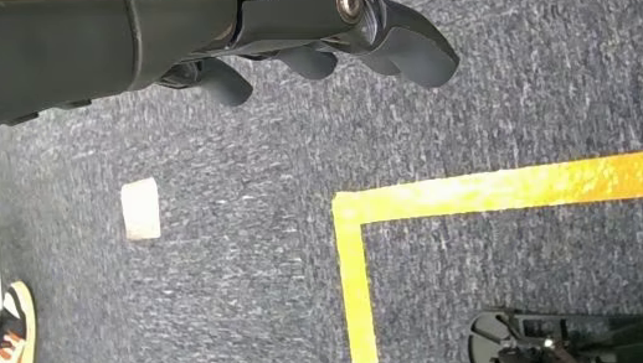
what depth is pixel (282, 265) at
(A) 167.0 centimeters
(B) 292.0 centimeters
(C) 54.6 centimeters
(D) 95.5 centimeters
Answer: D
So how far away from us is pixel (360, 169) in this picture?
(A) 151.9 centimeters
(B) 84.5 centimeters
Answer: B
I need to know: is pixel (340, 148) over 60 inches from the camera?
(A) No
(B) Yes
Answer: A
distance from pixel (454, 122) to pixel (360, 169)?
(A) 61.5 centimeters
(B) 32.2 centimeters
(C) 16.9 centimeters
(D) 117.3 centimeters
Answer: C
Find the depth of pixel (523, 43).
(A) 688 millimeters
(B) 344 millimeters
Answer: A
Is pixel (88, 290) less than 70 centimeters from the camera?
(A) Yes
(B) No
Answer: B
